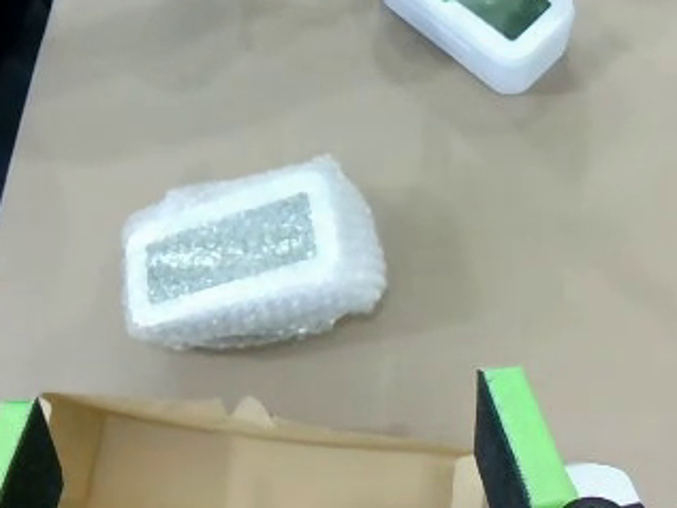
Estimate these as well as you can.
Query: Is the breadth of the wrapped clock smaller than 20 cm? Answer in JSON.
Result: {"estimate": true}
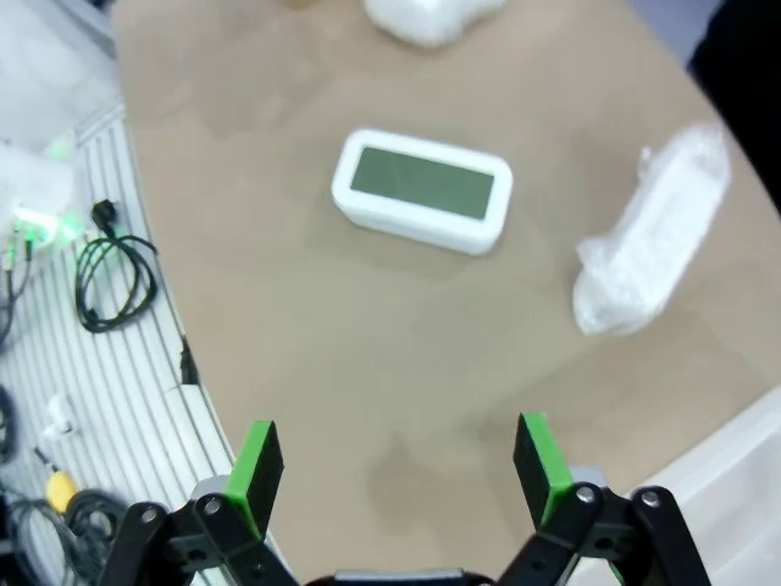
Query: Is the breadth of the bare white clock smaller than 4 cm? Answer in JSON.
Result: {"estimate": false}
